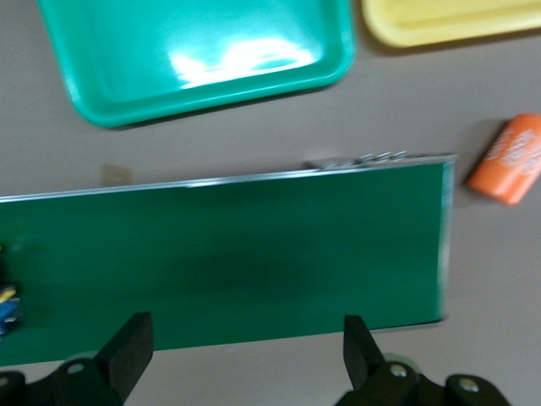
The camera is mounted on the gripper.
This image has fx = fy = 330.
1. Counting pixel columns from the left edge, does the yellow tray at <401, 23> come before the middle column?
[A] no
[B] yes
[A]
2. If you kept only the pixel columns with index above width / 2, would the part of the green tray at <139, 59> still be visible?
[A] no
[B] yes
[A]
